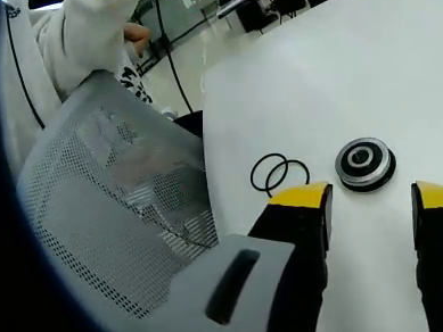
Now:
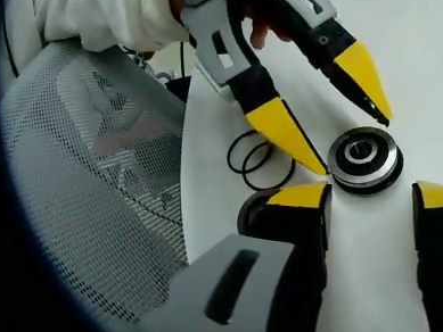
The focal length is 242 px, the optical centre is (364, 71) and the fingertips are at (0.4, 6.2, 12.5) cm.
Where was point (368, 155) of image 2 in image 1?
[366, 159]
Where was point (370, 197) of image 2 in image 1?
[369, 196]
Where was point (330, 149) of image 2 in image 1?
[336, 158]
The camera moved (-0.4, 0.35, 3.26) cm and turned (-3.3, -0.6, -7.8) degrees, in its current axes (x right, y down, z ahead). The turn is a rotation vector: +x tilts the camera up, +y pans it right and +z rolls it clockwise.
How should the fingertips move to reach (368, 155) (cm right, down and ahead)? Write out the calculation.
Match in image 1: (366, 159)
Lens distortion: small
With the camera's turn undone = (366, 159) rotated by (3.3, 0.6, 7.8) degrees = (358, 143)
Disparity in y = 143 - 155 = -12 px
Pixels from centre = 143 - 71 = 72 px
Depth = (focal length * move down - pixels from centre * move ahead) / disparity = (242 * 0.35 - 72 * 3.26) / (-12) = (84.7 - 234.72) / (-12) = -150.02 / (-12) = 12.5 cm
Right of the camera ≈ 0.2 cm
Down from the camera ≈ 4.5 cm
From the fingertips = (right, down, depth) - fingertips = (0.2, 4.5, 12.5) - (0.4, 6.2, 12.5) = (-0.2, -1.7, 0.0) cm
Would closing now pinch that exact spot? maybe
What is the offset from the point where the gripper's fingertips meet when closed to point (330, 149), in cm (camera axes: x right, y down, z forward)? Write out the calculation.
Match in image 1: (336, 158)
Lens distortion: too large to triangulate
Depth ≈ 14.1 cm
Right of the camera ≈ -2.0 cm
Down from the camera ≈ 4.7 cm
From the fingertips = (right, down, depth) - fingertips = (-2.0, 4.7, 14.1) - (0.4, 6.2, 12.5) = (-2.4, -1.5, 1.6) cm
Would closing now pinch that exact spot? no
